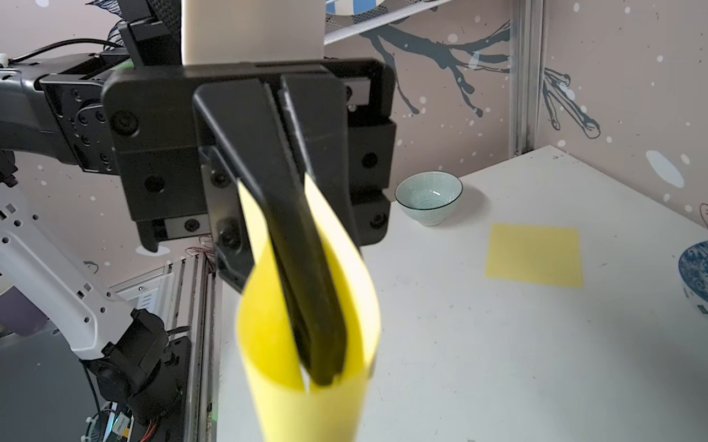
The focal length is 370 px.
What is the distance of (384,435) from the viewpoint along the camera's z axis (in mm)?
426

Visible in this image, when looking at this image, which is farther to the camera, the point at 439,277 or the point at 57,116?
the point at 439,277

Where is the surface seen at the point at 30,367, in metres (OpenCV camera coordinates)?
(-0.575, 0.244, 0.595)

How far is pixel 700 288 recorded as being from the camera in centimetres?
47.5

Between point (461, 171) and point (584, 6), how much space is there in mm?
342

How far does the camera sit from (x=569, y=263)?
567 mm

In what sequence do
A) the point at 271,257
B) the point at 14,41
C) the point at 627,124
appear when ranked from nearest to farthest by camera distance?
the point at 271,257, the point at 14,41, the point at 627,124

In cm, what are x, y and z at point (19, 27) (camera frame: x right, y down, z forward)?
(-50.5, -27.3, 49.3)

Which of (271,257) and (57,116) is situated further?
(57,116)

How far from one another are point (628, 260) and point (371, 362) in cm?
61.4

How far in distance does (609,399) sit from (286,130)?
18.30 inches

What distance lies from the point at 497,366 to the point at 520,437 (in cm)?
7.6

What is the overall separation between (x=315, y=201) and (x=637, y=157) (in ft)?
2.39

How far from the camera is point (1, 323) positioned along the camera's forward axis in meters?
0.65

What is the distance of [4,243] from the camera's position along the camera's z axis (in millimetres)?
321

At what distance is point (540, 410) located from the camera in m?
0.42

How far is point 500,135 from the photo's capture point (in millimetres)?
857

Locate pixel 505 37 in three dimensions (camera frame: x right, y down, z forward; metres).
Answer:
(0.285, -0.331, 0.750)

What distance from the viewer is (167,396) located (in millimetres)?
476

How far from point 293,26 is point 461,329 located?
45.9 centimetres

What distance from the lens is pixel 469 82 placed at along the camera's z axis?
0.77m

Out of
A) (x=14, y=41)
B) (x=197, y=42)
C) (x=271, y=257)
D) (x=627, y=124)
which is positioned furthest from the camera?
(x=627, y=124)
